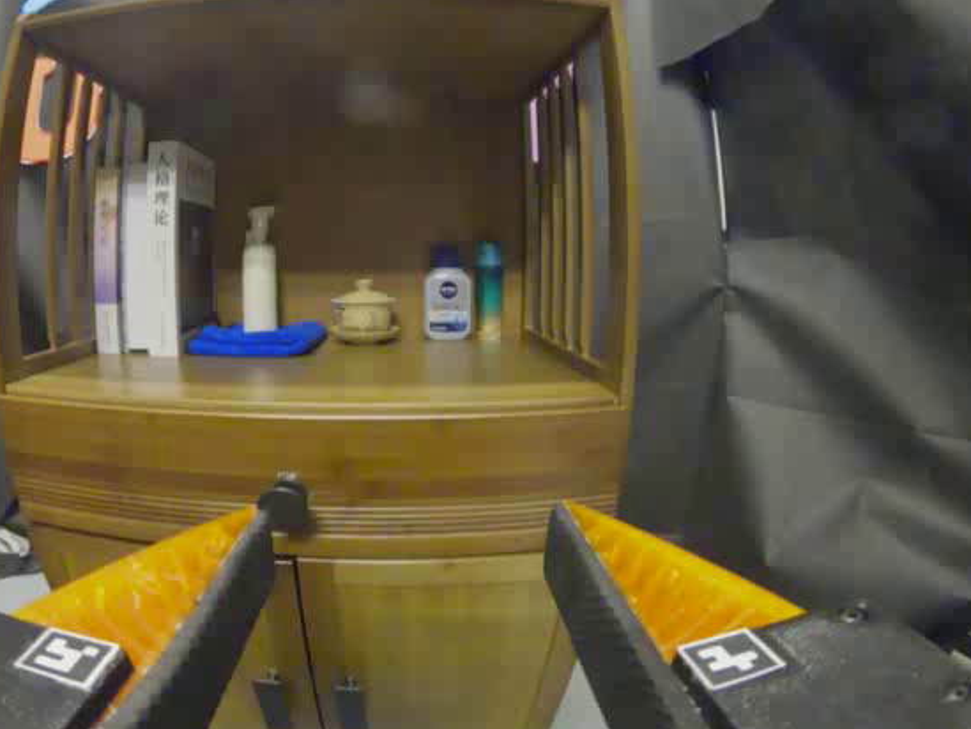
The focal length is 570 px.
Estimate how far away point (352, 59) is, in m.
0.565
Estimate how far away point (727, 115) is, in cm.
94.4
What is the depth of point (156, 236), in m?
0.577
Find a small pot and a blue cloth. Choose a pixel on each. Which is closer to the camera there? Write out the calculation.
Small pot: at (366, 306), depth ~ 68.3 cm
Blue cloth: at (225, 342), depth ~ 60.9 cm
Compare the depths: 60.9 < 68.3
Closer: blue cloth
